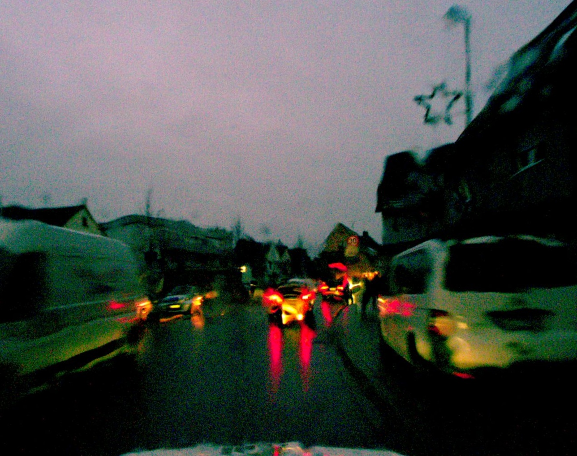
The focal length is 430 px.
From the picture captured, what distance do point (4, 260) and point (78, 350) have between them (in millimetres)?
1530

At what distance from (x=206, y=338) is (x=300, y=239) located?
36213mm

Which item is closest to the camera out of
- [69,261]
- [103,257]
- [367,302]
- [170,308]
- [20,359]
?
[20,359]

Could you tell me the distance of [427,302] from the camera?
5275mm

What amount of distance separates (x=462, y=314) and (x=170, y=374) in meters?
4.59

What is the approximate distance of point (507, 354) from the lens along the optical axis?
492cm

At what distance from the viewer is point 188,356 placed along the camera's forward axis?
329 inches

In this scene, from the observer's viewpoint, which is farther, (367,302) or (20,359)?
(367,302)

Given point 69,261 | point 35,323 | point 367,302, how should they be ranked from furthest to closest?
point 367,302, point 69,261, point 35,323

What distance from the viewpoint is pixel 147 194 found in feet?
69.4

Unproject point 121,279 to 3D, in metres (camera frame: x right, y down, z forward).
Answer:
(-3.10, 0.93, 7.70)

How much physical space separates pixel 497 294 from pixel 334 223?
16.6 meters

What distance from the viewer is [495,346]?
4.93 m

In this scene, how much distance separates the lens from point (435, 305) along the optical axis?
5.16 m

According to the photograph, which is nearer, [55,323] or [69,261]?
[55,323]

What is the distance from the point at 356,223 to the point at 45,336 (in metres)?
17.6

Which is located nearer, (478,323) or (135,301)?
(478,323)

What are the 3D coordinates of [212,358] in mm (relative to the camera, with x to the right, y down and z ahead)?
(-1591, 2653, 8658)

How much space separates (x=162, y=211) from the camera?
2110cm

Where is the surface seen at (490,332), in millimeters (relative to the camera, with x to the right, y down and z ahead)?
(2241, 1164, 4983)

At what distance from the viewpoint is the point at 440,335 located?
5088 millimetres

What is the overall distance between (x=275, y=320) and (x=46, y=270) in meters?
12.4

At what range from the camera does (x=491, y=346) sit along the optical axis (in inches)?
195
